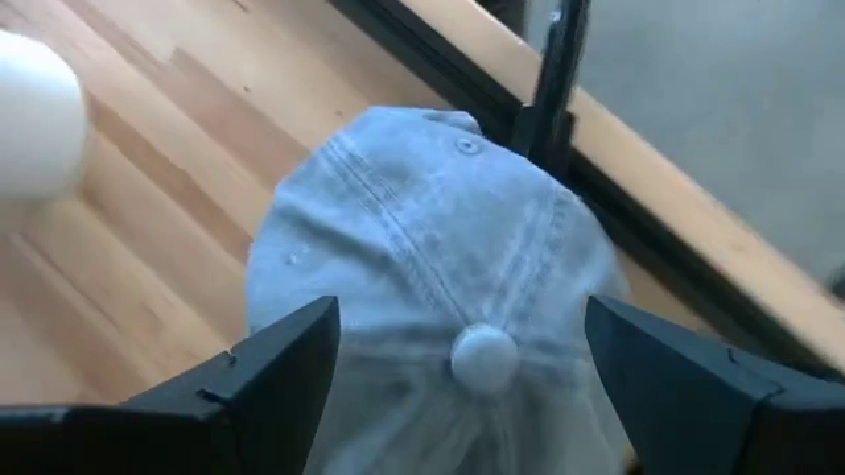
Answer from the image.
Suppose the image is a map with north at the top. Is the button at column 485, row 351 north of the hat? no
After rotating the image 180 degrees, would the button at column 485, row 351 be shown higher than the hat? yes
